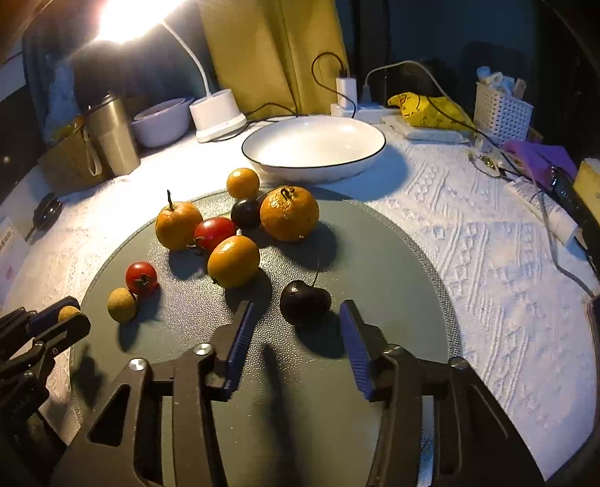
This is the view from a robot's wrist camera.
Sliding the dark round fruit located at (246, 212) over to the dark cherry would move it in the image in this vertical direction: down.
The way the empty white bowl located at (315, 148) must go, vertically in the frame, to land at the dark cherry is down.
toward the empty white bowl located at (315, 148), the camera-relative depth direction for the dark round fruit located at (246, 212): farther
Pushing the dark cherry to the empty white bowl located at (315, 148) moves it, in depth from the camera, farther
